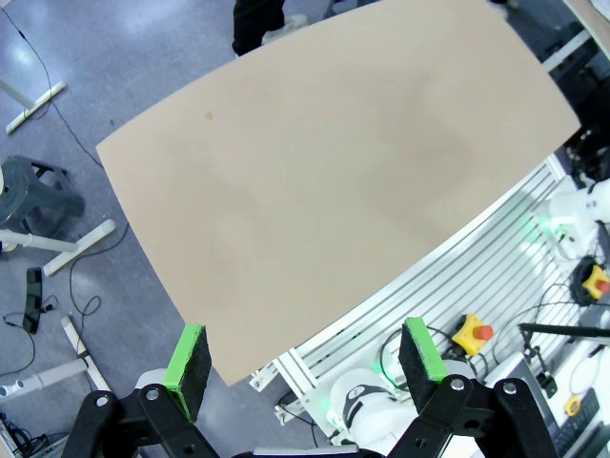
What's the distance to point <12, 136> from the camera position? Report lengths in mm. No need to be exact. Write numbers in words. one thousand five hundred thirty-five millimetres
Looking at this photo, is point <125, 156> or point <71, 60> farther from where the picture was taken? point <71, 60>
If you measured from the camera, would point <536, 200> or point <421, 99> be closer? point <421, 99>
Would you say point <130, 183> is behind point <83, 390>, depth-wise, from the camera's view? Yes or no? no
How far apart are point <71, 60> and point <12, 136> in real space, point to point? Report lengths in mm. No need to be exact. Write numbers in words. six hundred five millimetres
